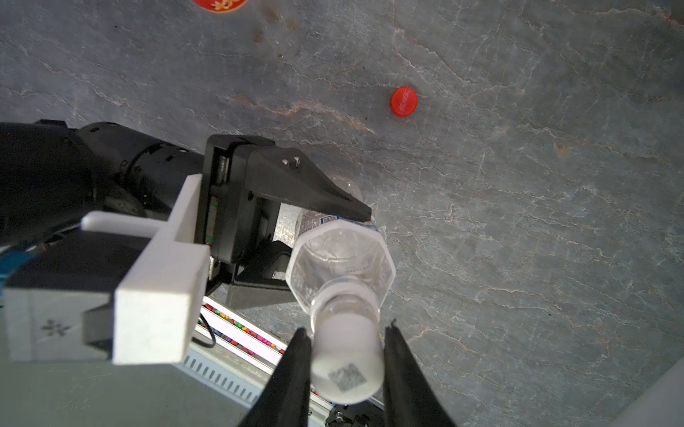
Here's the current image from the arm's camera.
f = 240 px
> When rendering a z-buffer whose values increase with distance from the camera, which has the larger value, the red cap at pixel <404, 98> or the small round white plastic cap at pixel <347, 365>?
the red cap
> First claim: the red cap at pixel <404, 98> is not nearer the camera than the small round white plastic cap at pixel <347, 365>. Second claim: the small round white plastic cap at pixel <347, 365> is not nearer the camera than the red cap at pixel <404, 98>. Which is mistaken, the second claim or the first claim?
the second claim
